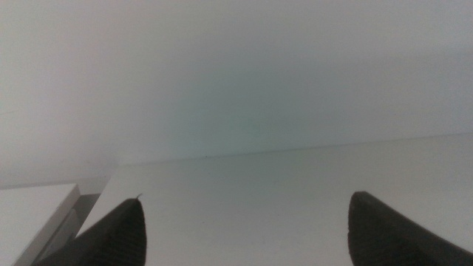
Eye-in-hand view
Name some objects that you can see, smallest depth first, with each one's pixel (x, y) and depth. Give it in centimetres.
white cabinet: [289, 207], 48.6 cm
white cabinet: [29, 217], 51.4 cm

